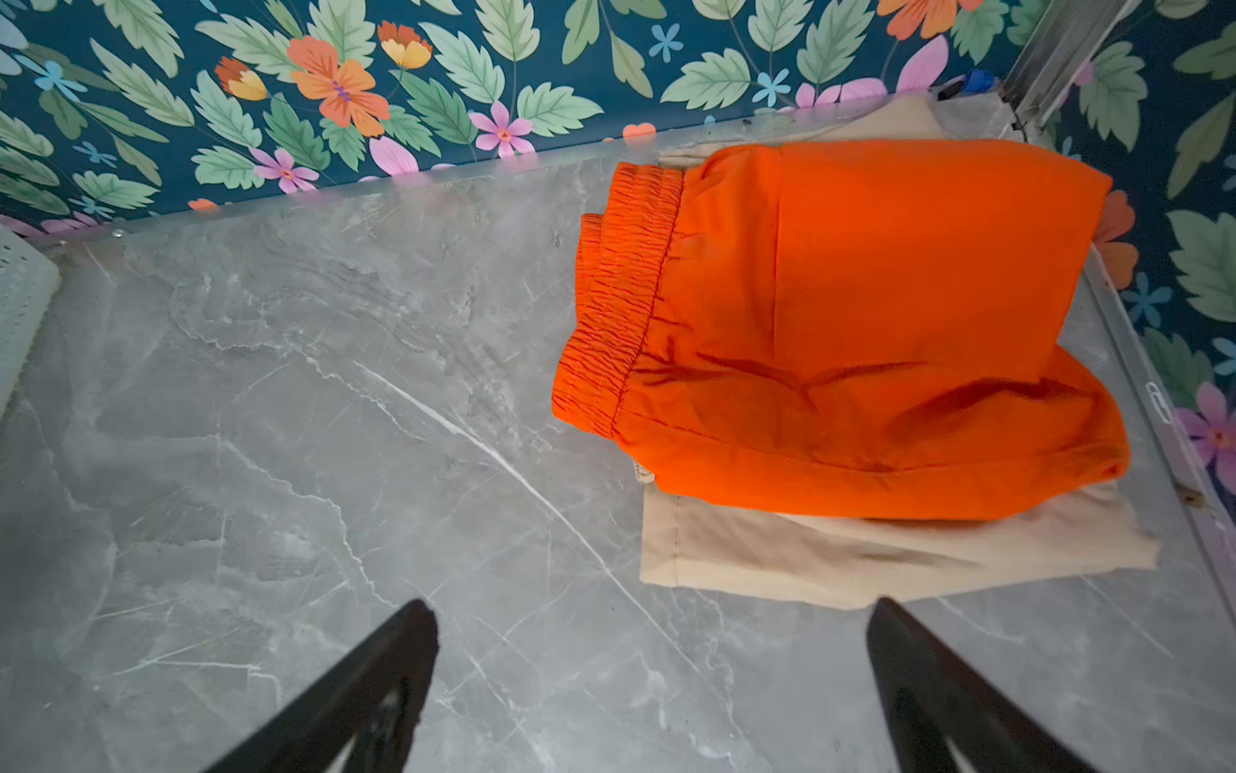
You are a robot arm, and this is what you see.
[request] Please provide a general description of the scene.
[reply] Two pieces of folded fabric, an orange one resting on a beige one, lie on a grey marble-patterned surface. Behind and to the right are dark blue panels decorated with flowers and leaves. Two dark gripper fingers are visible at the bottom edge, and part of a pale perforated object appears at the left edge.
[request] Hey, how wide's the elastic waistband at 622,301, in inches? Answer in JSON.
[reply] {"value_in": 2.1}
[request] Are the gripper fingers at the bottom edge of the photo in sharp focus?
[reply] No, the gripper fingers appear dark and blurred.
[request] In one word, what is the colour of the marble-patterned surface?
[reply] Grey
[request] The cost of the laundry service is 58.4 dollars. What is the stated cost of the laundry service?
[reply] The stated cost of the laundry service is 58.4 dollars.
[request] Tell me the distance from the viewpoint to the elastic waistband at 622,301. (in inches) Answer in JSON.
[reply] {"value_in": 10.7}
